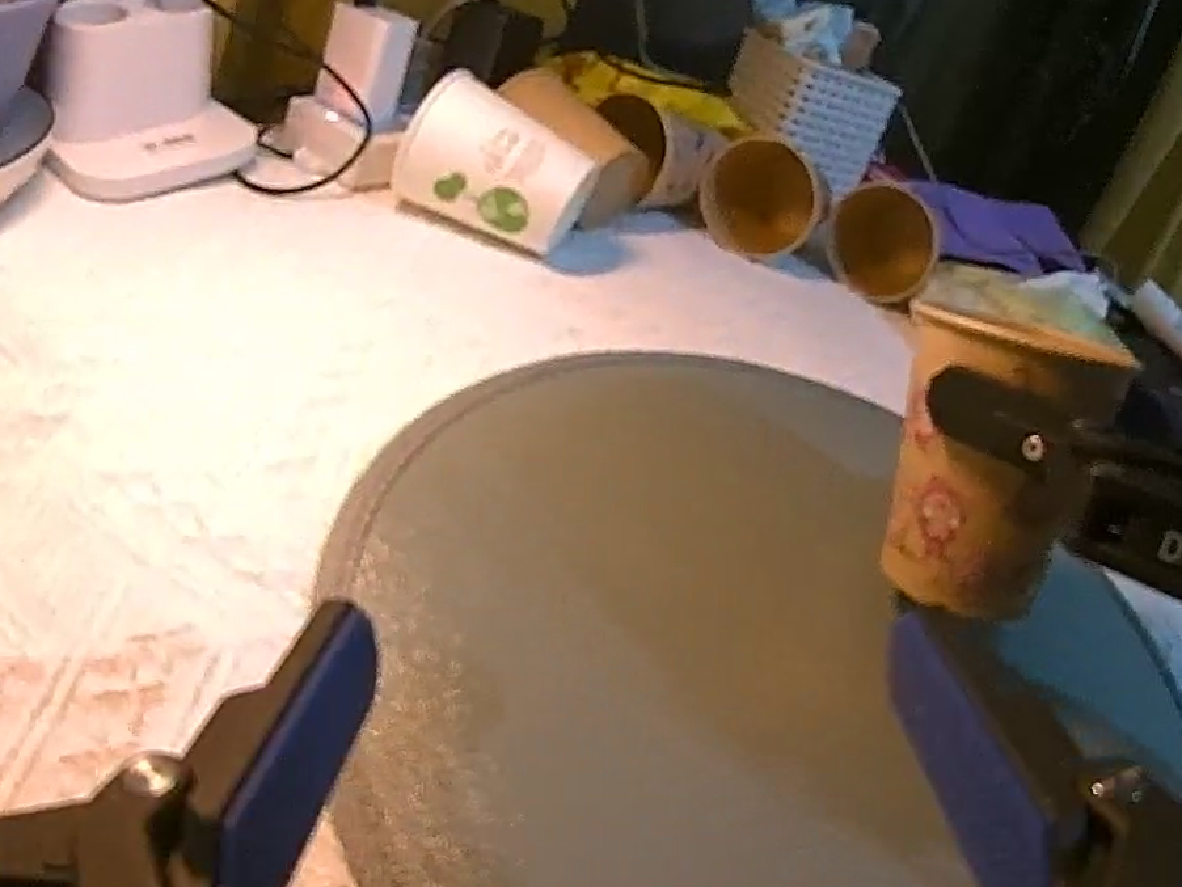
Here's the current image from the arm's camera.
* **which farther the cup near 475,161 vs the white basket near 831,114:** white basket
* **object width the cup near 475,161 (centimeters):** 6
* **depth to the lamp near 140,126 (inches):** 13
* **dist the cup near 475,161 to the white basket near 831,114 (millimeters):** 312
